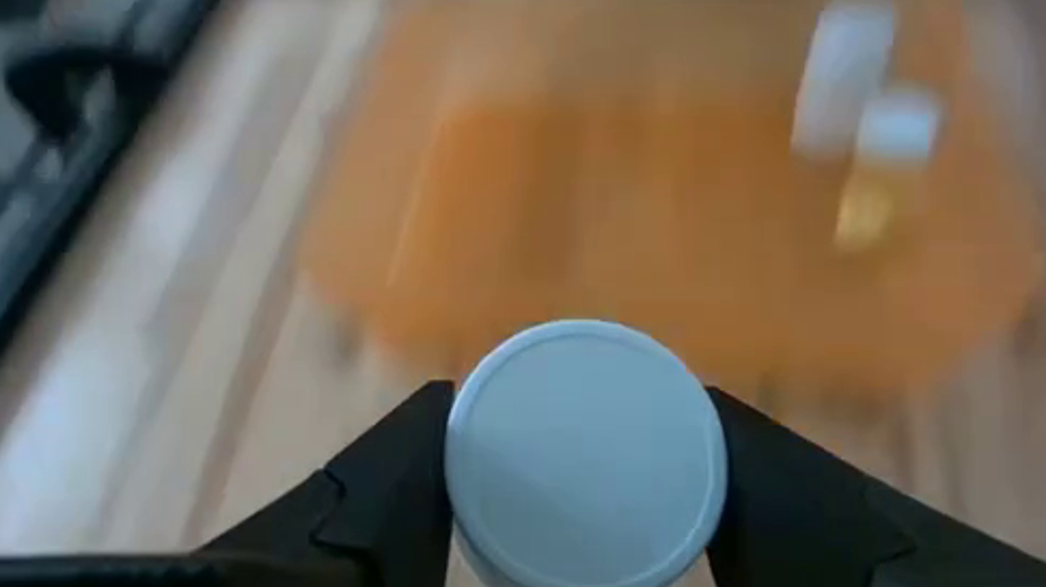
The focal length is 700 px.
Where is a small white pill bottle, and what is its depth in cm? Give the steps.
Pixel: (583, 469)
Opposite edges: (445, 472), (727, 472)
Size in the image = 727 - 445 = 282 px
Actual size ≈ 3.6 cm
Distance from the camera = focal length · actual size / size in the image = 700 · 3.6 / 282 = 8.9 cm
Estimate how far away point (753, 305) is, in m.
0.30
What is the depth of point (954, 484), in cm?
24.5
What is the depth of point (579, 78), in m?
0.38
